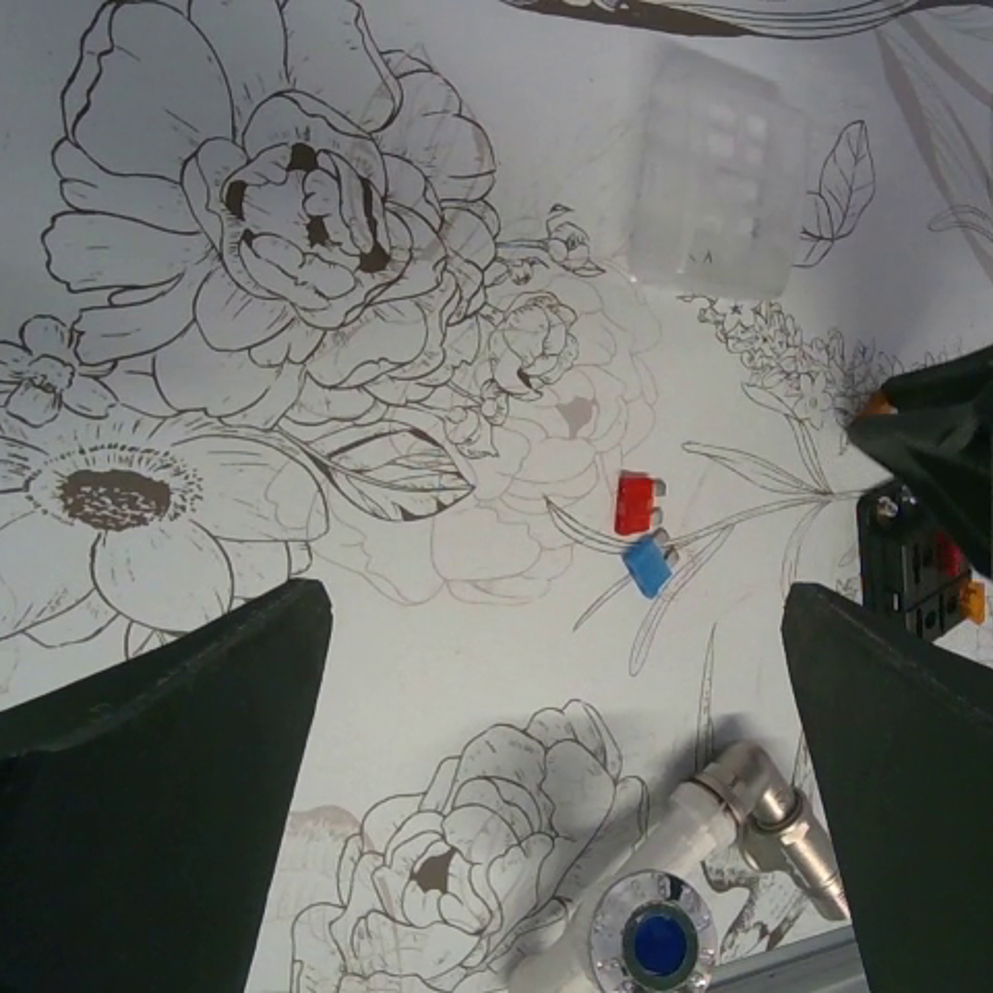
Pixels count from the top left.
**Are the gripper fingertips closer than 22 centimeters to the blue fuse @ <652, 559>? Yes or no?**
Yes

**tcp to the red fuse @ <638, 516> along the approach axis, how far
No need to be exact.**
Approx. 9 centimeters

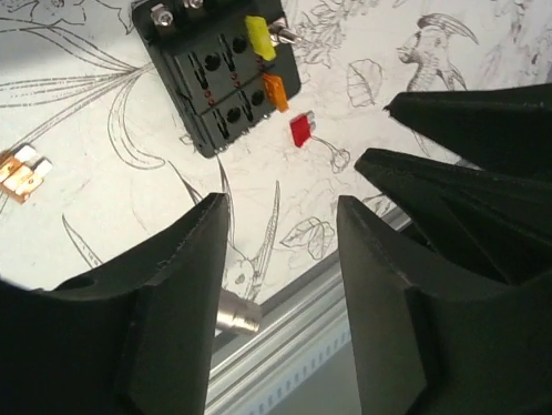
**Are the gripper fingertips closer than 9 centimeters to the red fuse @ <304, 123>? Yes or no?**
No

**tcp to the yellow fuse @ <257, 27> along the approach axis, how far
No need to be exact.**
Approx. 7 centimeters

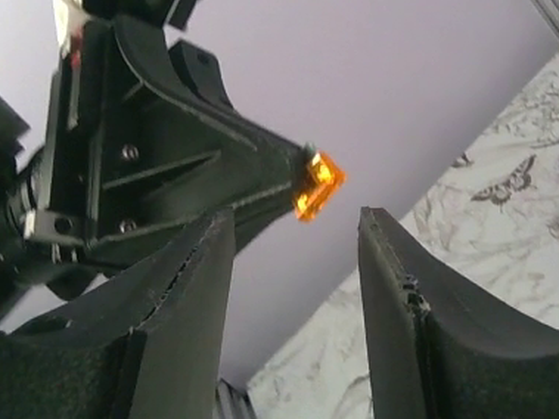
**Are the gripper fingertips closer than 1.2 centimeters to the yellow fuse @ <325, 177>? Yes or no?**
No

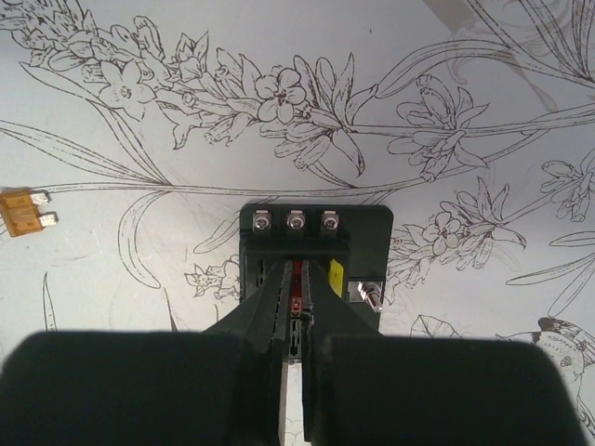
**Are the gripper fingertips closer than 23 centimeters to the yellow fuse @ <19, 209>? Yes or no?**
Yes

